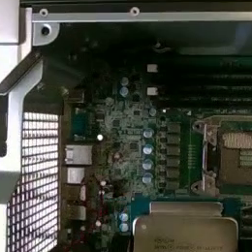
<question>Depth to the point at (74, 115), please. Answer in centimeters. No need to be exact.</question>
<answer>36 cm</answer>
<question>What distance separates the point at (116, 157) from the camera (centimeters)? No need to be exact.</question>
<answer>35 cm</answer>
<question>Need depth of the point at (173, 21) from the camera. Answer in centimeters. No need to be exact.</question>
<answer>20 cm</answer>
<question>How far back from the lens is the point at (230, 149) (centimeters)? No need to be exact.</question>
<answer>33 cm</answer>
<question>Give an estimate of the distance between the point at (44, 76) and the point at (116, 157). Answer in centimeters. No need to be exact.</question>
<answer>13 cm</answer>
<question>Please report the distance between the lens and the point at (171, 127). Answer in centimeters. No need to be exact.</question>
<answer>34 cm</answer>
